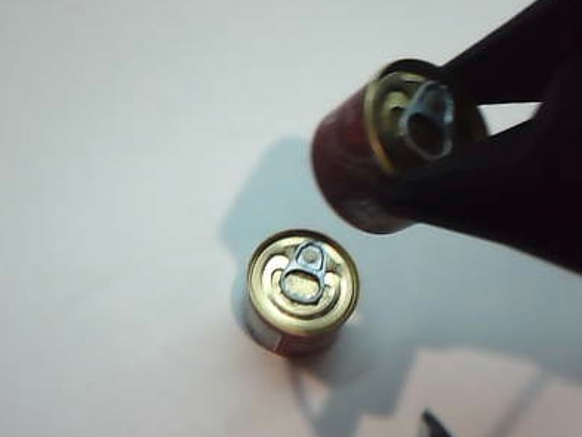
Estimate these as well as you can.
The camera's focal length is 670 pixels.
Find the real distance, not the image one, between point 322,390 and point 308,196.
=> 11.1 centimetres
Can you tell how far point 308,196 is from the camera?
=> 39.3 centimetres
How far does the camera sit from point 360,62?
=> 44.8 centimetres
Point 436,320 — depth?
=> 36.5 centimetres
